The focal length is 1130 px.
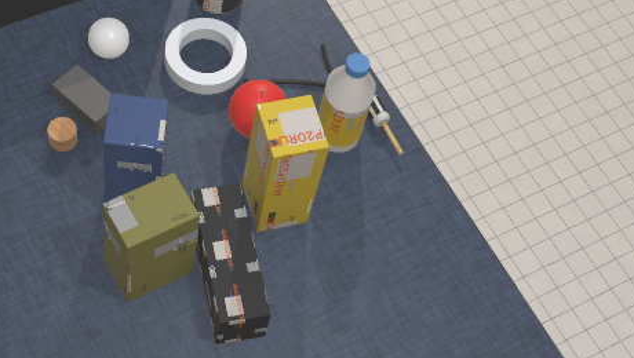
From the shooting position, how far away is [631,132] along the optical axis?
260.7cm

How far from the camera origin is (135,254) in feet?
4.242

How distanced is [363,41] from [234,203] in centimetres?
127.3

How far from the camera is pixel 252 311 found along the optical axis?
4.426ft

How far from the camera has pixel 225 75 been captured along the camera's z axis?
156.4cm

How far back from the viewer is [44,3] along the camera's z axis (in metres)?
1.952

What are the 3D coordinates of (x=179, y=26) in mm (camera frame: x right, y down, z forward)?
(-194, -215, 1593)

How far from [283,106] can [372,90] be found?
0.166 metres

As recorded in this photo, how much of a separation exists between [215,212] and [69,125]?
244 mm

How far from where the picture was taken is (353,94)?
1447 millimetres

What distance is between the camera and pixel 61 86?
1.506 metres

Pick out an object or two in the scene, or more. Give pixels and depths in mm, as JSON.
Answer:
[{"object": "box", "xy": [229, 265], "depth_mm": 1374}, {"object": "cylinder", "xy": [62, 134], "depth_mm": 1479}, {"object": "bottle", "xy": [346, 102], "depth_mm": 1453}]

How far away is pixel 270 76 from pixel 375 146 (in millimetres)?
181

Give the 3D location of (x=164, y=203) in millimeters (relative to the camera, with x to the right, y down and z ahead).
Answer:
(-176, 28, 1302)

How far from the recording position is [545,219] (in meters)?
2.461
